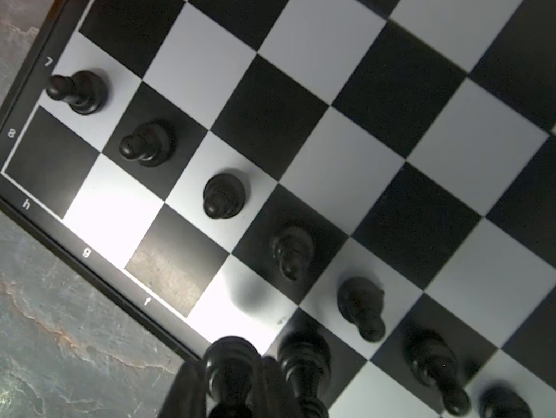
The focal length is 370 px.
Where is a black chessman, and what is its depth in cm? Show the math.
Location: (81, 90)
Endpoints: (54, 75), (104, 104)
Apparent size = √((104 − 54)² + (104 − 75)²) = 58 px
Real size ≈ 2.1 cm
Depth = focal length × real size ÷ apparent size = 370 × 2.1 ÷ 58 = 13.4 cm
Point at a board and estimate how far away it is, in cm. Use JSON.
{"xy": [447, 37], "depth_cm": 12.1}
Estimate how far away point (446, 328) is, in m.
0.130
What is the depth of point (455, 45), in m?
0.121
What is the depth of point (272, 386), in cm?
8.0
